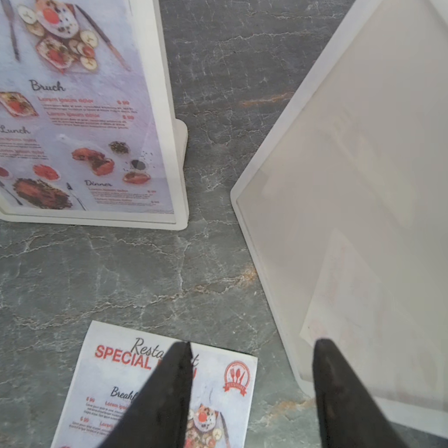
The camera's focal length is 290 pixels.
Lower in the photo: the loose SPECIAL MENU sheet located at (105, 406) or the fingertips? The loose SPECIAL MENU sheet located at (105, 406)
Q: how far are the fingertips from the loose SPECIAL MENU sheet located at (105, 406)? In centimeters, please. ~20.0 cm
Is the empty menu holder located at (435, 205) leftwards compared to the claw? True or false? False
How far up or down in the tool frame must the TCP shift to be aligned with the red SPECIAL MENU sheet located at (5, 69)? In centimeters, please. 7.3 cm up
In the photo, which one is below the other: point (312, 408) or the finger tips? Point (312, 408)
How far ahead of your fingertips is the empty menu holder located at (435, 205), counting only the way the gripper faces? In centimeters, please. ~3.6 cm
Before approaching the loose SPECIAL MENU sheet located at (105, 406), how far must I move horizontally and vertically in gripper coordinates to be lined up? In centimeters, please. 10.9 cm left, then 15.3 cm down
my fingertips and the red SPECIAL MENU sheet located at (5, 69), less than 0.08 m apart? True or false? False
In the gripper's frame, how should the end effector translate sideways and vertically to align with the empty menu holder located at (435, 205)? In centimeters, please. 7.2 cm right, then 3.3 cm up
